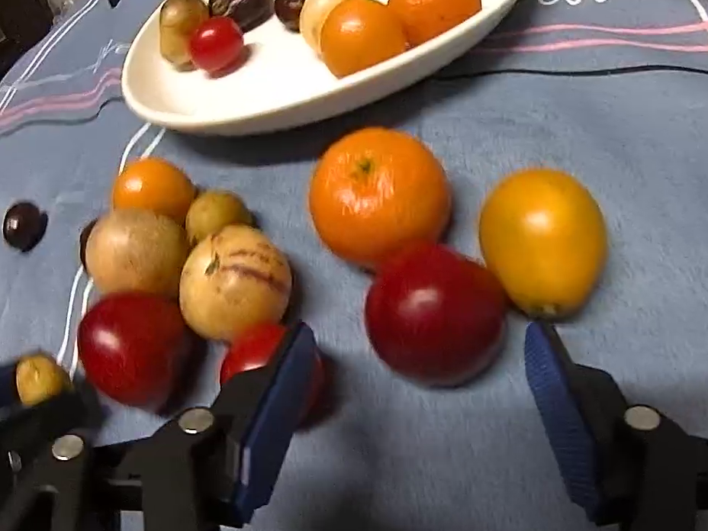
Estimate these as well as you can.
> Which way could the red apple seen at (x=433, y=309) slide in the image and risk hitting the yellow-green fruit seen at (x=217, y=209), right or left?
left
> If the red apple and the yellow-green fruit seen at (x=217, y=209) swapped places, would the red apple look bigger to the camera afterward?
no
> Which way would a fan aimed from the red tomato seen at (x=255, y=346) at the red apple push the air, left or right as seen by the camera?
right
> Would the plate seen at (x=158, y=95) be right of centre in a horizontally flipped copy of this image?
yes
